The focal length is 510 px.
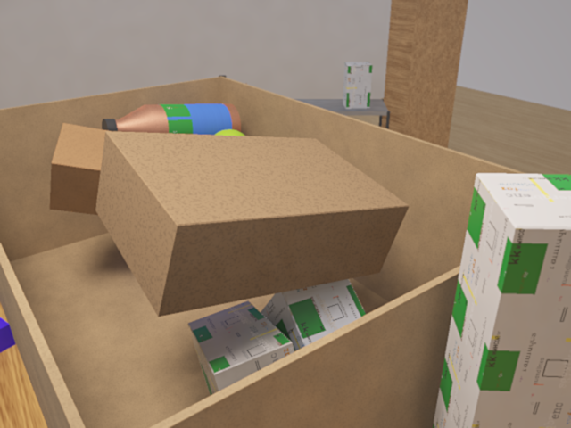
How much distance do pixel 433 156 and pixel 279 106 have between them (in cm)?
27.0

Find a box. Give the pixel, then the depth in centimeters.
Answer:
(239,216), 33.9 centimeters

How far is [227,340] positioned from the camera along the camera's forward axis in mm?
422

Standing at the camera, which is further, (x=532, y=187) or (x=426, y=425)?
(x=426, y=425)

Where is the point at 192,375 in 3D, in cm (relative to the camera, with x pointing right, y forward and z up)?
(-9.7, 52.7, -16.9)

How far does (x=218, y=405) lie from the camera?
21.9 cm

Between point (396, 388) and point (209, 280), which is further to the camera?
point (209, 280)

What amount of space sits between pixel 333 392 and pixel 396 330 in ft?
0.165

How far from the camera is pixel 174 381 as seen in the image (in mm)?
521

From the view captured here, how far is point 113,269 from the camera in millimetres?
711

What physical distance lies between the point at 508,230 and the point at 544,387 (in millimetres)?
86

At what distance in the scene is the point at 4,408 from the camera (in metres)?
0.495

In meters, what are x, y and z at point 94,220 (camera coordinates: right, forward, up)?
(-0.298, 0.787, -0.010)

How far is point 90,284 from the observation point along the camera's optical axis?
0.678m

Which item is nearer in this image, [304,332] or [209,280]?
[209,280]

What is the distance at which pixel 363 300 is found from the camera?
0.640m

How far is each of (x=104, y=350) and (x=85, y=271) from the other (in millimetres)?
180

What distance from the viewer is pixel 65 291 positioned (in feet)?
2.185
